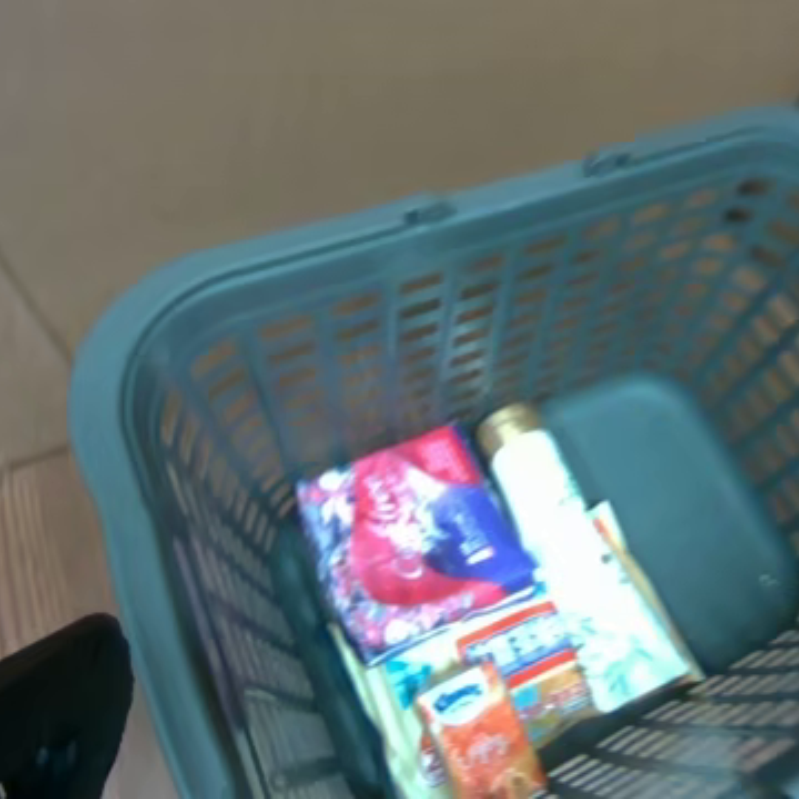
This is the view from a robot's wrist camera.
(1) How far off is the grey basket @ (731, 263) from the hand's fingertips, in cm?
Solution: 44.8 cm
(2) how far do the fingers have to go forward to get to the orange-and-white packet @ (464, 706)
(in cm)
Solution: 22.4 cm
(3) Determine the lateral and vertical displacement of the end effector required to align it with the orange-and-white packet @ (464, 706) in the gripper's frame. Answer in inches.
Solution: 0.7 in left, 10.5 in down
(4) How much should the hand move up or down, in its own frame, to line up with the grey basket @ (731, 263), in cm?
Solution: 6.0 cm down
